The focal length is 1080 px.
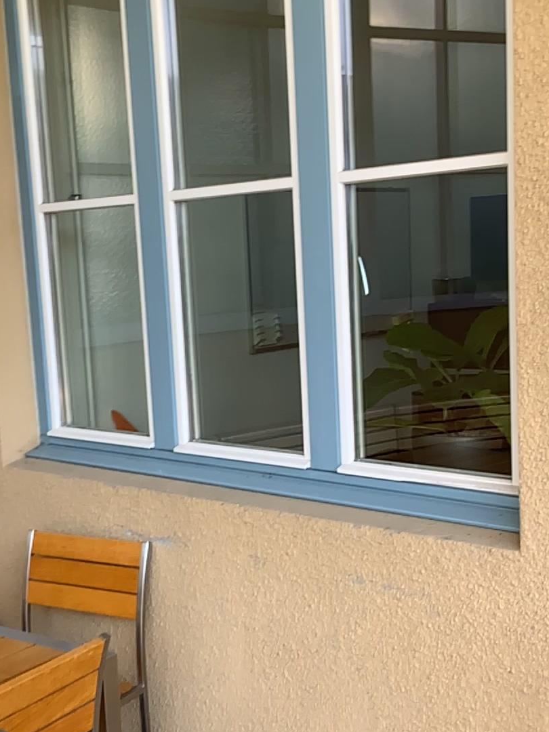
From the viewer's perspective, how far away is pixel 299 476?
2817 mm

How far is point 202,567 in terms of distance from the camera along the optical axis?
117 inches

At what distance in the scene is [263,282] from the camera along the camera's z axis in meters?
4.60

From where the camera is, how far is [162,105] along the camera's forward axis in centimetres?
310

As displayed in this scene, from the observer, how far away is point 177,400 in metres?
3.22

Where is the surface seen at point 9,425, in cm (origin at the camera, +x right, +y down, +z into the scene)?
(-88, 20, 358)

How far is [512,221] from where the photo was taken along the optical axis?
2.28 meters

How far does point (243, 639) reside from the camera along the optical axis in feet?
9.46

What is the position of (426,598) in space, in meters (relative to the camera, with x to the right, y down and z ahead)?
(0.35, 0.53, 2.47)

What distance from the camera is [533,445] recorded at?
225 centimetres

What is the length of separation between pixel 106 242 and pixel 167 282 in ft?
3.34

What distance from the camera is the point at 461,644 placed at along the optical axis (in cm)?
242

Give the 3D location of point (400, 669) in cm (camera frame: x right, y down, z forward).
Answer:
(30, 72, 255)
